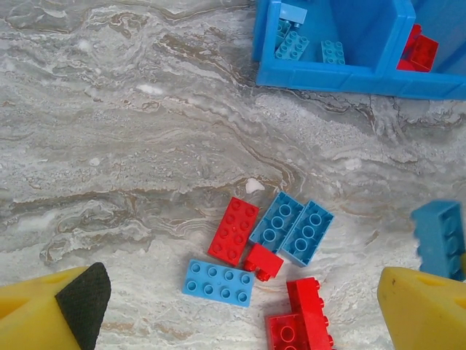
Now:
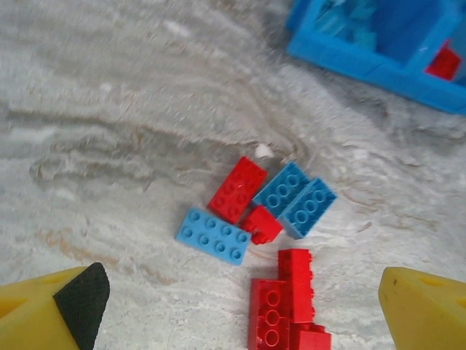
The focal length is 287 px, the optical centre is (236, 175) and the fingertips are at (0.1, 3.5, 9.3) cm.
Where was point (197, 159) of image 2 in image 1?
[191, 209]
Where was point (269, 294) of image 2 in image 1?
[283, 331]
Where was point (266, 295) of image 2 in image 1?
[279, 332]
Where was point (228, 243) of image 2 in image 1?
[232, 288]
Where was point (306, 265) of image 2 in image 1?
[315, 292]
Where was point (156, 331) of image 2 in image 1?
out of view
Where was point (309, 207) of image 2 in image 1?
[308, 233]
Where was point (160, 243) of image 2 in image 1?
[169, 299]
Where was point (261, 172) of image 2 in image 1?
[253, 209]
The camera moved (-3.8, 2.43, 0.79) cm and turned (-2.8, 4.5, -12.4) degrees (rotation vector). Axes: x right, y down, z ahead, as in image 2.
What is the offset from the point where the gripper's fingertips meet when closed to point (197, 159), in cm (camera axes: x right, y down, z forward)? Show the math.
Match in image 1: (191, 209)
Lens distortion: small
With the camera's turn undone = (191, 209) rotated by (2.8, -4.5, 12.4) degrees = (163, 182)
Parallax in x = 163 - 197 = -34 px
Pixels from centre = 163 - 236 = -73 px
Depth = (focal length × move right - pixels from centre × move ahead) / parallax = (287 × (-3.8) - (-73) × 0.79) / (-34) = (-1090.6 - (-57.67)) / (-34) = -1032.93 / (-34) = 30.4 cm
Right of the camera = (x - centre x) × depth / focal length = (197 - 236) × 30.4 / 287 = -4.1 cm
Down from the camera = (y - centre y) × depth / focal length = (159 - 175) × 30.4 / 287 = -1.7 cm
Offset = (right, down, depth) - fingertips = (-4.1, -1.7, 30.4) - (0.1, 3.5, 9.3) = (-4.2, -5.2, 21.1) cm
Between the fingers? no
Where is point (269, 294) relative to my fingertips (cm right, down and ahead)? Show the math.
Match in image 1: (283, 331)
Lens distortion: small
With the camera's turn undone = (283, 331) rotated by (2.8, -4.5, 12.4) degrees = (227, 316)
Parallax in x = 227 - 269 = -42 px
Pixels from centre = 227 - 236 = -9 px
Depth = (focal length × move right - pixels from centre × move ahead) / parallax = (287 × (-3.8) - (-9) × 0.79) / (-42) = (-1090.6 - (-7.11)) / (-42) = -1083.49 / (-42) = 25.8 cm
Right of the camera ≈ 3.0 cm
Down from the camera ≈ 10.8 cm
Offset = (right, down, depth) - fingertips = (3.0, 10.8, 25.8) - (0.1, 3.5, 9.3) = (2.9, 7.3, 16.5) cm
Between the fingers? no
